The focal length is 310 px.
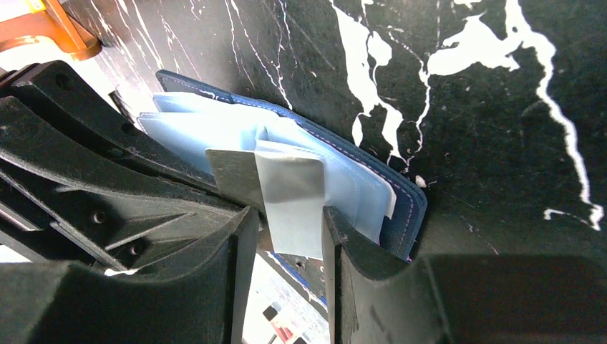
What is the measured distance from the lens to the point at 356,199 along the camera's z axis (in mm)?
130

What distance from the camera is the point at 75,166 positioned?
128mm

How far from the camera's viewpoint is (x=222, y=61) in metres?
0.16

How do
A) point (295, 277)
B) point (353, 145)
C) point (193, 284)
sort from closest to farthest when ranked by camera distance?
point (193, 284) < point (353, 145) < point (295, 277)

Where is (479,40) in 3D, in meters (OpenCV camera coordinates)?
(0.036, -0.027, 0.062)

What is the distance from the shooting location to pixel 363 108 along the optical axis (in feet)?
0.33

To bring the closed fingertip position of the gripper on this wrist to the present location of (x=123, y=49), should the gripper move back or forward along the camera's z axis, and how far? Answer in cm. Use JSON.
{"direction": "forward", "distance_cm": 15.7}

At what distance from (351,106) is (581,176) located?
0.06 meters

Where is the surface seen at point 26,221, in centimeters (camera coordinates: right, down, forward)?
(-11.7, 2.0, 12.9)

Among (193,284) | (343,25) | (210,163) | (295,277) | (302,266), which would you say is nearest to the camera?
(193,284)

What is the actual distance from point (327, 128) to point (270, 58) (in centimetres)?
3.6

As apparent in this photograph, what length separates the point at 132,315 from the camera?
0.05 meters

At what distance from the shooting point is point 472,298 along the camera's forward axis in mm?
31

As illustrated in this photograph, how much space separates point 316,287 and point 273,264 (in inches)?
4.16

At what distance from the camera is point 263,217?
6.46 inches

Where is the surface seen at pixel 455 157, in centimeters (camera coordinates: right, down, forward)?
(4.1, -0.5, 8.4)

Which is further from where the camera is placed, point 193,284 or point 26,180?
point 26,180

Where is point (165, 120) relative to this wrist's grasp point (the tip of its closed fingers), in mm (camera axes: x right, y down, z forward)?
(-61, -45, 5)

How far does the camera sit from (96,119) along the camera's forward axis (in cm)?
14.3

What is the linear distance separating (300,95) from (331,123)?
0.056 feet

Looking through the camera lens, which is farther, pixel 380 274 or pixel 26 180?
pixel 26 180

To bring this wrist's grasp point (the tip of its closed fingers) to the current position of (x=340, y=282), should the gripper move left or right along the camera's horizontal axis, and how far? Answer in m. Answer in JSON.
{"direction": "right", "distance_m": 0.018}

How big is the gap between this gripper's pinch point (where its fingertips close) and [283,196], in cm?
0.8

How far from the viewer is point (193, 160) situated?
6.47 inches

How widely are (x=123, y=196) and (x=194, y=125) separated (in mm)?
45

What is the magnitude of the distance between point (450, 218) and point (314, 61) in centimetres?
6.8

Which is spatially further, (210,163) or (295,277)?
(295,277)
